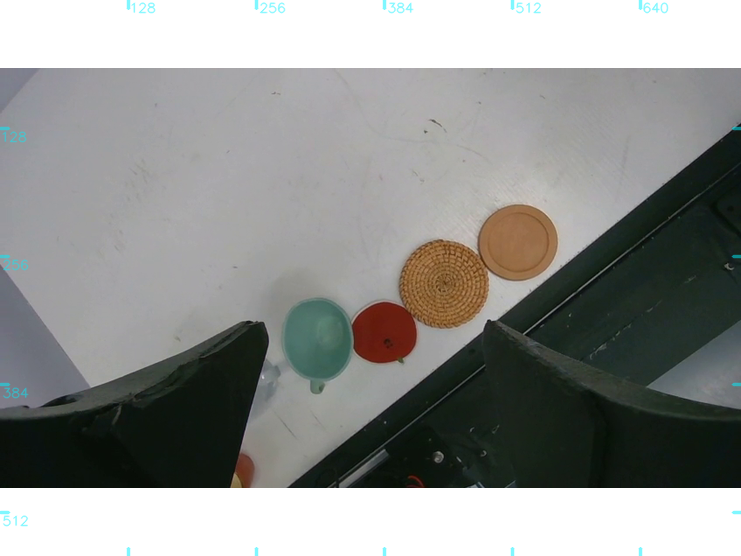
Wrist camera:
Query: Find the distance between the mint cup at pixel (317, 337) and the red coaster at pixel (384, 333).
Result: 0.088 m
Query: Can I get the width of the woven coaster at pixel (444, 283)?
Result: 0.108 m
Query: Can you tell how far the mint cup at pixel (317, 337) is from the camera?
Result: 0.491 m
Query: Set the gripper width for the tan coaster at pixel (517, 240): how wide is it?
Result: 0.092 m
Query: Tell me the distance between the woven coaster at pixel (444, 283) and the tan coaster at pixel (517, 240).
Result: 0.100 m
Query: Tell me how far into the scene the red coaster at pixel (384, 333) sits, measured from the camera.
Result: 0.484 m
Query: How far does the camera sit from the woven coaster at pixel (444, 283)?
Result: 0.467 m
